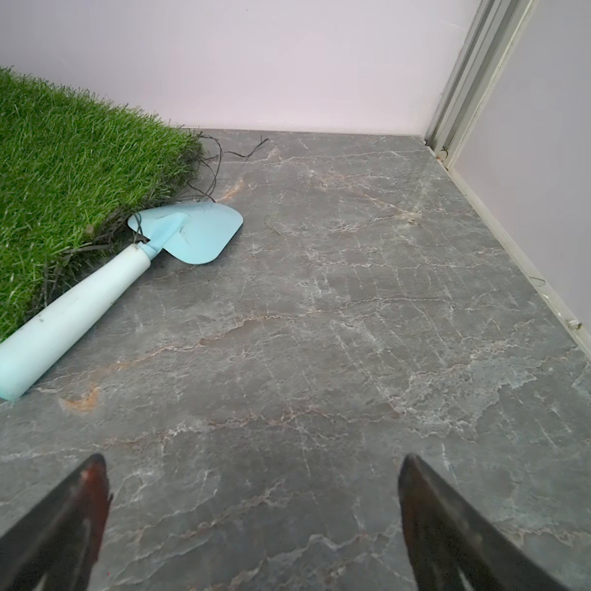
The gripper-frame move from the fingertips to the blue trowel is 9.2 cm left, 0.1 cm up and 10.7 cm forward.
